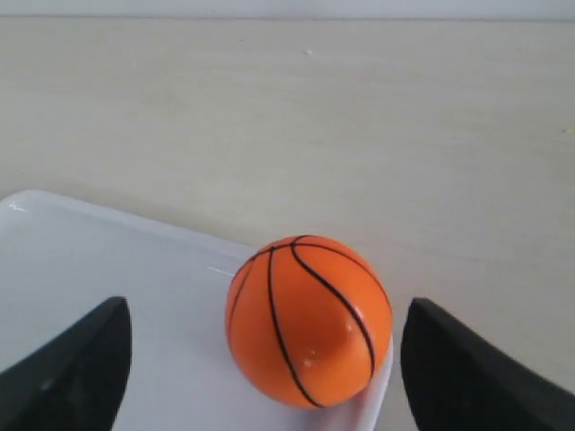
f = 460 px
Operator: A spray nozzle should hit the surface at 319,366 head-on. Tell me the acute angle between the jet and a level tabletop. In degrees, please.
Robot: 29
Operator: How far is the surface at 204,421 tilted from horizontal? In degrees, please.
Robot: 0
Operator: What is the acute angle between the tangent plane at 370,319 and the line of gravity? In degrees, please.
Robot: 27
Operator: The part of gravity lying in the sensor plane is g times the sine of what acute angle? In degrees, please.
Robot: 40
